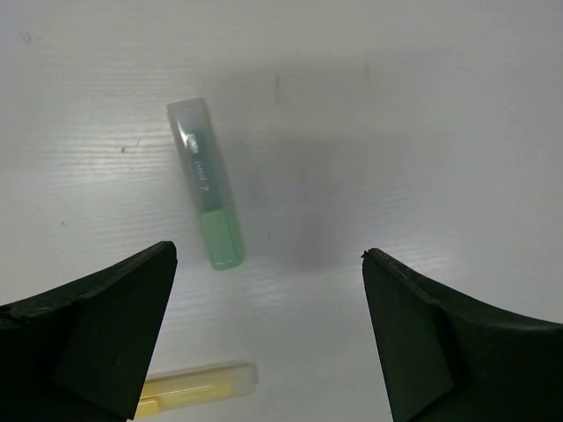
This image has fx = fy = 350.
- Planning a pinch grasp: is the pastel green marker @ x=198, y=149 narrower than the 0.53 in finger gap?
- No
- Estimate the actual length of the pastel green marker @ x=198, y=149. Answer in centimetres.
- 11.6 cm
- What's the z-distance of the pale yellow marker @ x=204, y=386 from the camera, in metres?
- 0.271 m
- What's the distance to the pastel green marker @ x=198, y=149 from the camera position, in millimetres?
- 228 mm
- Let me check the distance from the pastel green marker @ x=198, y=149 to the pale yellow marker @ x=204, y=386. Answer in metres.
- 0.184 m
